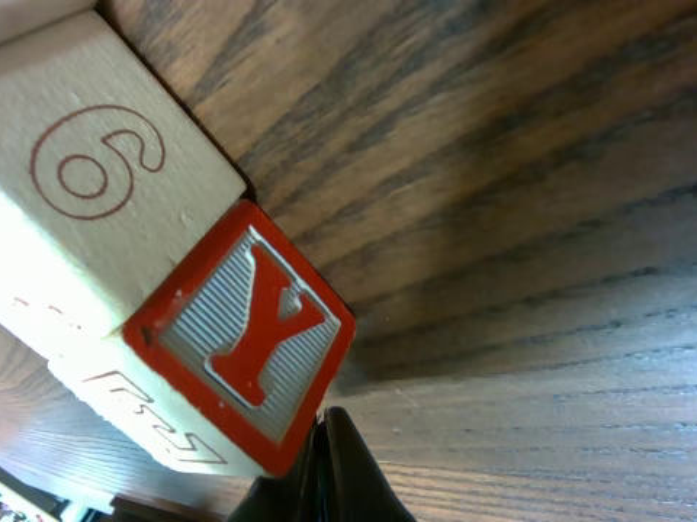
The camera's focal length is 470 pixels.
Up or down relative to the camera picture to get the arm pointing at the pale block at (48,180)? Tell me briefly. It's up.
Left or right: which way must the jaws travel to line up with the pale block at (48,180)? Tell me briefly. My answer: left.
